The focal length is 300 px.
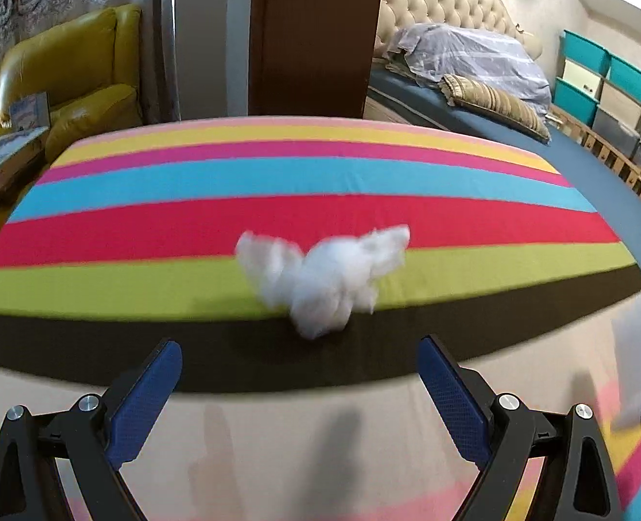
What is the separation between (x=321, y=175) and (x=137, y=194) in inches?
6.30

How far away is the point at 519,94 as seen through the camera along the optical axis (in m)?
1.328

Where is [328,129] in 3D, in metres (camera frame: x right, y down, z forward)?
(0.010, -0.154, 0.329)

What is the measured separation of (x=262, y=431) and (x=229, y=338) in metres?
0.050

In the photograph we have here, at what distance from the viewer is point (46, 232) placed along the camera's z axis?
0.173 meters

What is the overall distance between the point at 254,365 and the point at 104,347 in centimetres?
8.3

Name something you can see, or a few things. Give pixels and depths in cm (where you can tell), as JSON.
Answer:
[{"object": "crumpled white tissue", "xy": [323, 273], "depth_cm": 12.8}, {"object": "striped cloth", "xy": [153, 229], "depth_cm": 18.6}, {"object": "yellow armchair", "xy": [70, 74]}, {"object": "brown wooden panel", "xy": [318, 20], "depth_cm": 46.6}]

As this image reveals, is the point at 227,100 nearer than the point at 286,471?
No

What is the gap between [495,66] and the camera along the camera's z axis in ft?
4.089

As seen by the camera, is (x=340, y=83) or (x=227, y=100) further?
(x=227, y=100)

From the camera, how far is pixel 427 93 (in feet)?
3.967

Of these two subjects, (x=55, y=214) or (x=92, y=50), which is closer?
(x=55, y=214)

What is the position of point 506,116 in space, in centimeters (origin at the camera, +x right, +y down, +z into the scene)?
(83.3, -62.6, 102.0)

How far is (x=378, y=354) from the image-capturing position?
0.143 m

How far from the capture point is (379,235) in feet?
0.517

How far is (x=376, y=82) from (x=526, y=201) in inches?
59.58

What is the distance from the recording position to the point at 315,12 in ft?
1.475

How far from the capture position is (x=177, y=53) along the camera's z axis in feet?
3.299
